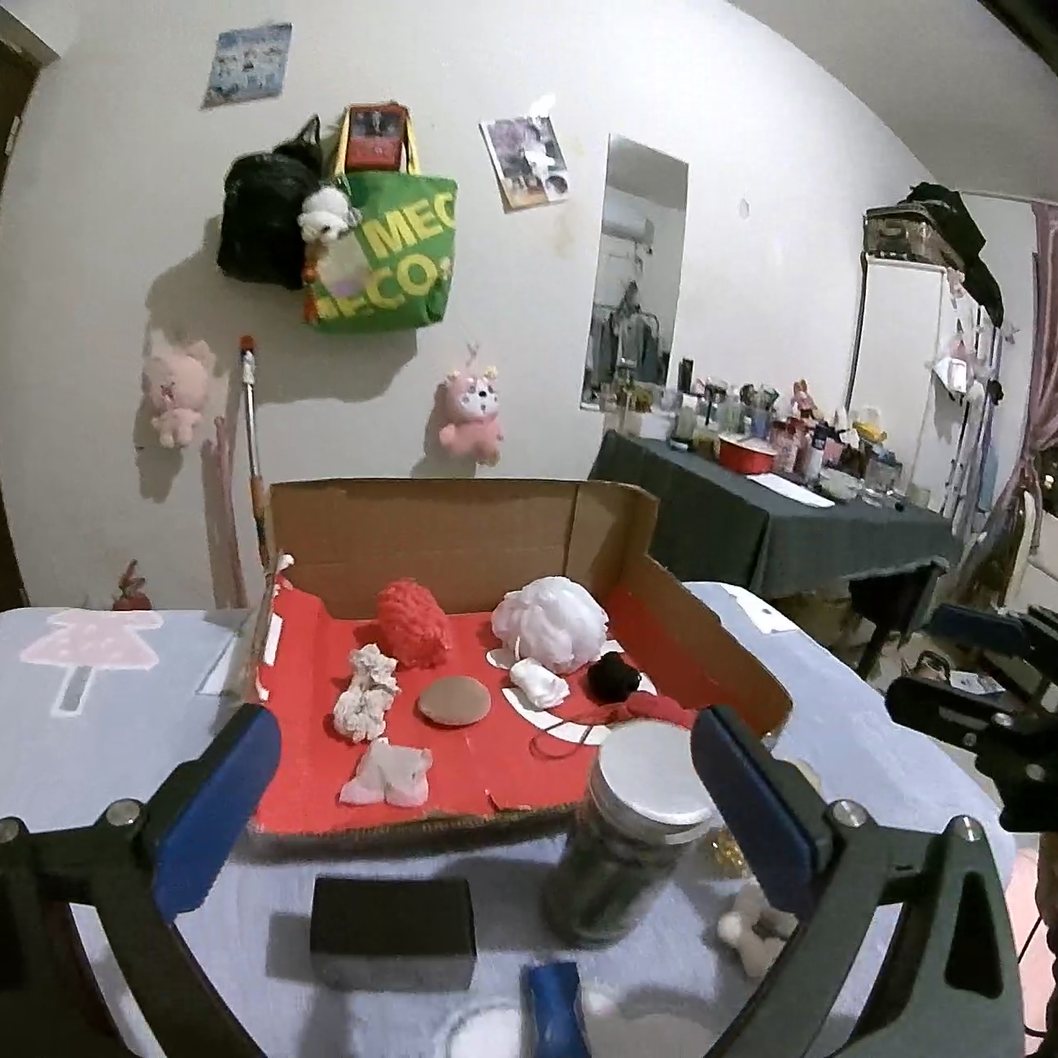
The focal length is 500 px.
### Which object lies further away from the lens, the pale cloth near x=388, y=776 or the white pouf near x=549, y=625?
white pouf

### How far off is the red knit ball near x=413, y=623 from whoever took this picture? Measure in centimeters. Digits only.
39.6

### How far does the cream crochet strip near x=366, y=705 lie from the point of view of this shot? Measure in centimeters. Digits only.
33.5

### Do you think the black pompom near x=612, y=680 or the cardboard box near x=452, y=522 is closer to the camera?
black pompom

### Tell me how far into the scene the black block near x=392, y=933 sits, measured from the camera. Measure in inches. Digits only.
6.3

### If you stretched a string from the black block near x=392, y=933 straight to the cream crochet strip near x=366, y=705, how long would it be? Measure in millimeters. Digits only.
188

